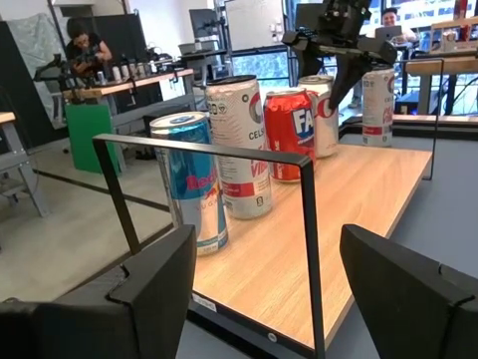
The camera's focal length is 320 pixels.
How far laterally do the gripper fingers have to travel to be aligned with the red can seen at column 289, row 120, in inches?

2.2 inches to the right, more or less.

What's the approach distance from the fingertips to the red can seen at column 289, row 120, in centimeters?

Approximately 32.6 centimeters.

